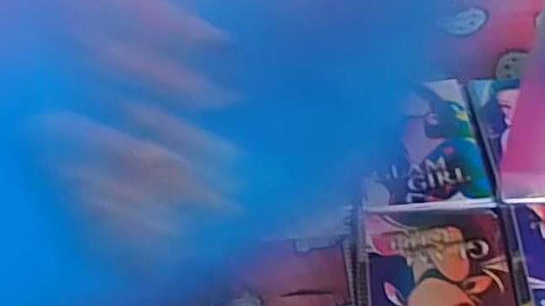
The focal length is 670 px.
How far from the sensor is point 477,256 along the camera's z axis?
0.70m

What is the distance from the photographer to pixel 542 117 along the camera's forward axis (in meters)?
0.47

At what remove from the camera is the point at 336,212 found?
773 millimetres

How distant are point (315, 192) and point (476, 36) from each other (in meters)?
0.41

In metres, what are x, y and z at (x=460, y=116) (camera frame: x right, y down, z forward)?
(0.234, -0.046, 0.825)

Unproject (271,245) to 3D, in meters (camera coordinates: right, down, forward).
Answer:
(-0.001, 0.107, 0.765)

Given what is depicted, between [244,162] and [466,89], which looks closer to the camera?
[244,162]

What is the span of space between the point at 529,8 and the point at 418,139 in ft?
1.28

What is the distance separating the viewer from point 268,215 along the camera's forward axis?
2.540 ft

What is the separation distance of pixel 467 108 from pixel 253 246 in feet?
1.06

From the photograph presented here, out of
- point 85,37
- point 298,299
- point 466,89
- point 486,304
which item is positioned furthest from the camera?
point 466,89

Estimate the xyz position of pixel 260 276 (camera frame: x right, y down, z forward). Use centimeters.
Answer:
(-1.3, 14.0, 74.7)

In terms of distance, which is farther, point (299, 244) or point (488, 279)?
point (299, 244)

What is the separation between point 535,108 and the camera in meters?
0.47

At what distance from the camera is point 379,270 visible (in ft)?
2.27

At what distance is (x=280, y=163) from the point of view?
78.4 centimetres

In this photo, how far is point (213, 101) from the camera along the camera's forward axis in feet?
0.37

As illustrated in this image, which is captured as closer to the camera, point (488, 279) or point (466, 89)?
point (488, 279)

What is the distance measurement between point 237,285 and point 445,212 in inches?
9.75

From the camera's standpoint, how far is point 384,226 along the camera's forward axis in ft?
2.38

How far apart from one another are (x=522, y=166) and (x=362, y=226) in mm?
283

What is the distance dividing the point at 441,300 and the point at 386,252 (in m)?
0.08

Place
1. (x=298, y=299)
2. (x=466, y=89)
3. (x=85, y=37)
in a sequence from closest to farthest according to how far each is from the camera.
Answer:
(x=85, y=37) < (x=298, y=299) < (x=466, y=89)
